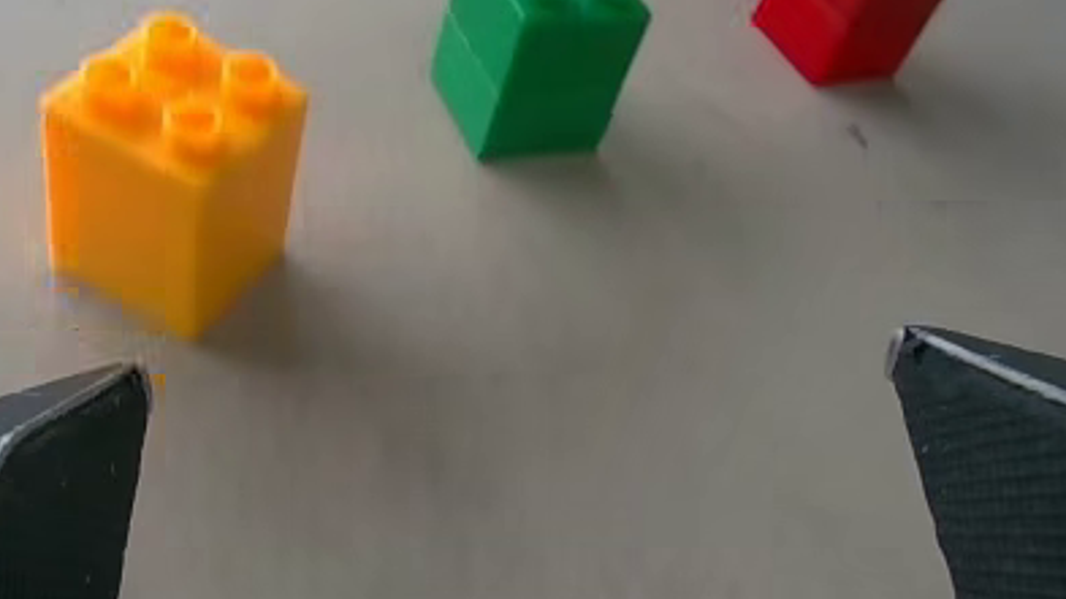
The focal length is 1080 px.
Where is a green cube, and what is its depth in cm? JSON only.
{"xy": [543, 20], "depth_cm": 20.5}
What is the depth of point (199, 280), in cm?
17.2
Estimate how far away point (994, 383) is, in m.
0.086
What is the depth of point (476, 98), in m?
0.225
